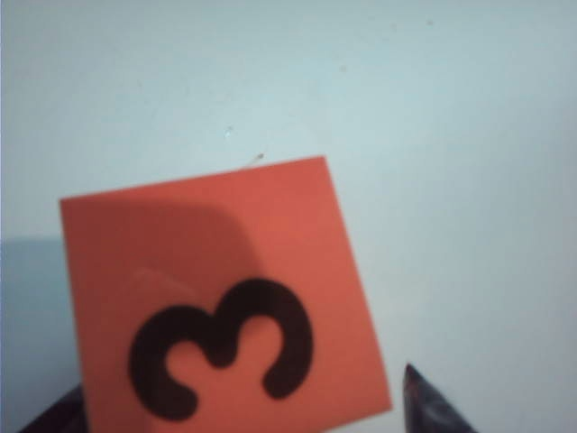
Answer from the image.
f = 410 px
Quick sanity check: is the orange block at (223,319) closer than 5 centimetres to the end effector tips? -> yes
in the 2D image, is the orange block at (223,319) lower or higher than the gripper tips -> higher
